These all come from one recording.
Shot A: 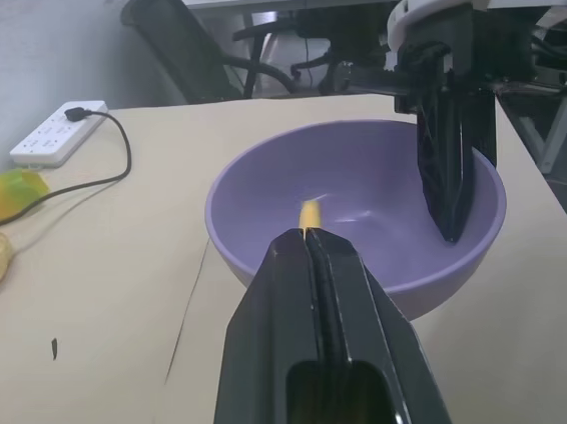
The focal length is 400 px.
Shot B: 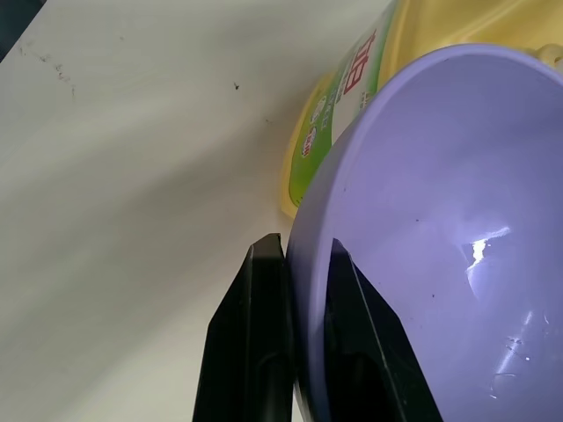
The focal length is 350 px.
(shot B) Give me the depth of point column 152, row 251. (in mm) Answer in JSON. {"answer_mm": 245}
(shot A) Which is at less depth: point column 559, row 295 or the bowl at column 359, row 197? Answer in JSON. {"answer": "bowl at column 359, row 197"}
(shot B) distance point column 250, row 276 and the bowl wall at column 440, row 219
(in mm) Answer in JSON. {"answer_mm": 98}
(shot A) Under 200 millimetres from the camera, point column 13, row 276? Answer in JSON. {"answer": false}
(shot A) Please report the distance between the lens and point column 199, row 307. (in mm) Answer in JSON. {"answer_mm": 376}
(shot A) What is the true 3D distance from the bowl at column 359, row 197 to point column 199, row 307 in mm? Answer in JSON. {"answer_mm": 209}
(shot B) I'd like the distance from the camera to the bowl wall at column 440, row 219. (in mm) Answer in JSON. {"answer_mm": 138}
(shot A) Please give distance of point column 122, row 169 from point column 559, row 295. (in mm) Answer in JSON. {"answer_mm": 548}
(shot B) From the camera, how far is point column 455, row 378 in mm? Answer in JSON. {"answer_mm": 136}
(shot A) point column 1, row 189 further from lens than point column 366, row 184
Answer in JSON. {"answer": true}
